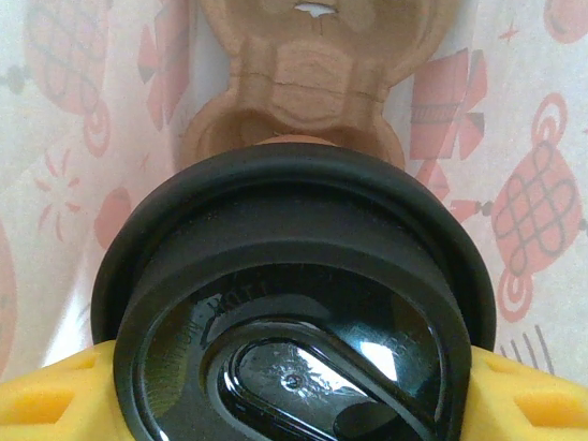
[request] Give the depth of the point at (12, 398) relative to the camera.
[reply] 0.071 metres
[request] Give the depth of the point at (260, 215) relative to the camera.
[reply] 0.075 metres
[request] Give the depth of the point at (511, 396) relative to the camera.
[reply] 0.070 metres
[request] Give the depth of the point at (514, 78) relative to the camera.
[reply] 0.135 metres
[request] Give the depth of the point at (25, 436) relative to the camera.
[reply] 0.058 metres
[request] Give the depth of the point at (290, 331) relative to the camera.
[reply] 0.078 metres
